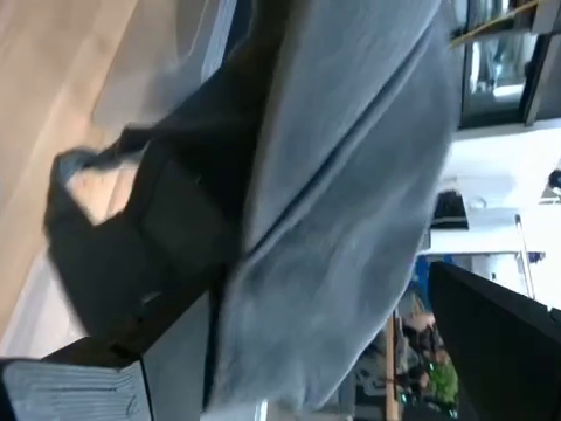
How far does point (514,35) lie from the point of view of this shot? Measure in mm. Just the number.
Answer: 3887
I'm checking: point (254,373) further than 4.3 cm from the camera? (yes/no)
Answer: Yes.
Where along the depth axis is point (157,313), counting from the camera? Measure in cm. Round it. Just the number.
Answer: 7
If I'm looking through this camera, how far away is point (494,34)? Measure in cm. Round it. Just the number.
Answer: 383
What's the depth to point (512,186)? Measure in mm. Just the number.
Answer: 4810
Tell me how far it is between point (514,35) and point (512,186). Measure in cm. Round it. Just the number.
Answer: 189
